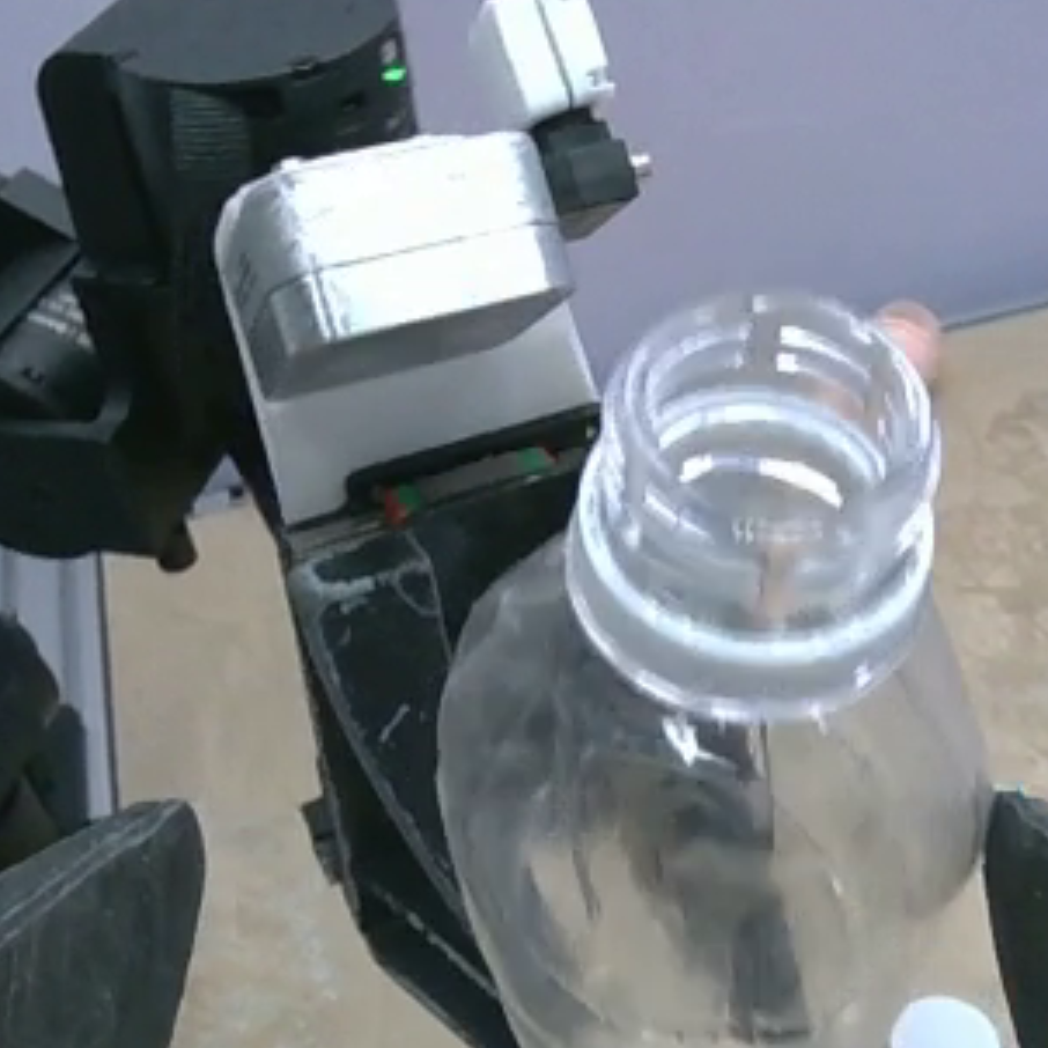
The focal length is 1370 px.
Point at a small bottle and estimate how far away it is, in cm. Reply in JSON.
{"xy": [716, 772], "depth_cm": 13.0}
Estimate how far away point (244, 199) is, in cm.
18.4
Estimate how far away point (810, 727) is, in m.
0.127
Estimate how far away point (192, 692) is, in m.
0.642
